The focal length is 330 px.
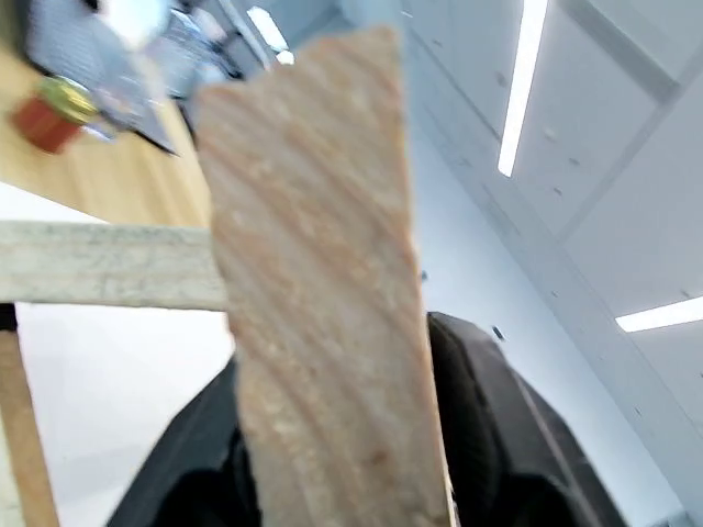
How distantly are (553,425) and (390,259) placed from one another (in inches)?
1.59

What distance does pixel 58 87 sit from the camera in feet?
1.212

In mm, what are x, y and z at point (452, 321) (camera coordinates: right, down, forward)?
(21, 7, 76)

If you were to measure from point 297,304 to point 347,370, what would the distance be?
1.5 centimetres

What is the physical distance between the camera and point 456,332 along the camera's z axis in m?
0.071

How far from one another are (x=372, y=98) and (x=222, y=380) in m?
0.065

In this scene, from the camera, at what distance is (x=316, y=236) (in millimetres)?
61

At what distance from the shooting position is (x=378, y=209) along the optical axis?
0.062m

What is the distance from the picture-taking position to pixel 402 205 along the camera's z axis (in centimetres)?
6.2

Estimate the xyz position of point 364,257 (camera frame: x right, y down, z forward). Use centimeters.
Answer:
(0.1, -0.6, 6.1)

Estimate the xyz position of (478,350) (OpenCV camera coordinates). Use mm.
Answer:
(24, 13, 68)

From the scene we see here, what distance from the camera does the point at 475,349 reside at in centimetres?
6.8

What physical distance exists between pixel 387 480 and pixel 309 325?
29mm

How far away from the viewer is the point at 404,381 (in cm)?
5.8

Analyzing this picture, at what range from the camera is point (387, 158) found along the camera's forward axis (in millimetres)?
63

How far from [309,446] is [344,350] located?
1.7 cm

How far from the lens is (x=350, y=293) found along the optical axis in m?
0.060
